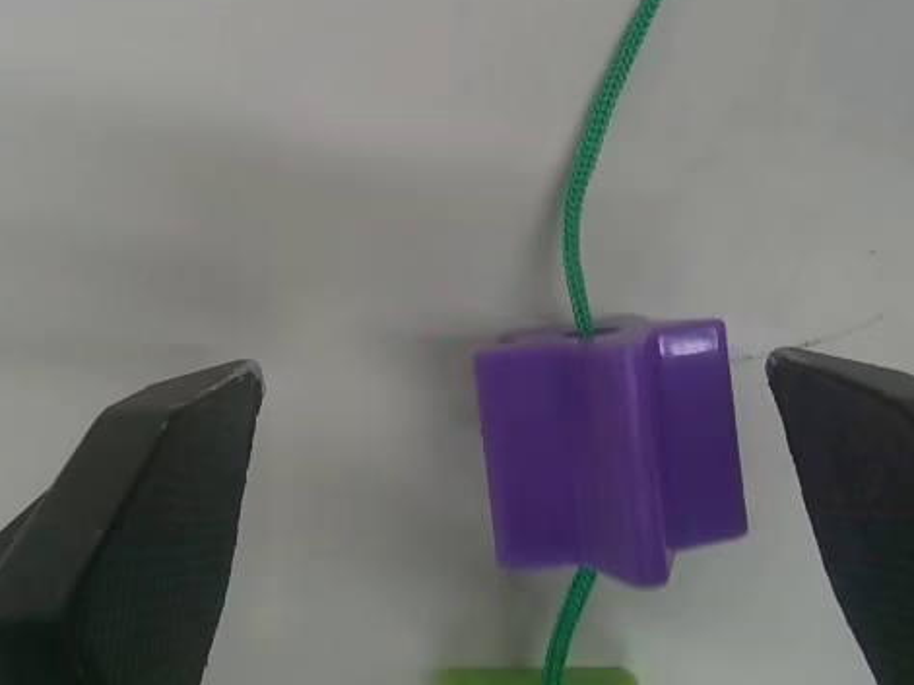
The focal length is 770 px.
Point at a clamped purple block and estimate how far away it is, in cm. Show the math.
Pixel: (610, 433)
Opposite edges: (597, 329), (626, 581)
Size in pixels = sqrt((626 - 597)^2 + (581 - 329)^2) = 254 px
Physical size ≈ 3.2 cm
Depth = focal length * physical size / size in pixels = 770 * 3.2 / 254 = 9.7 cm
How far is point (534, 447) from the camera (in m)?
0.097
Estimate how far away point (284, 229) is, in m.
0.112
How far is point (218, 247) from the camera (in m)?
0.111
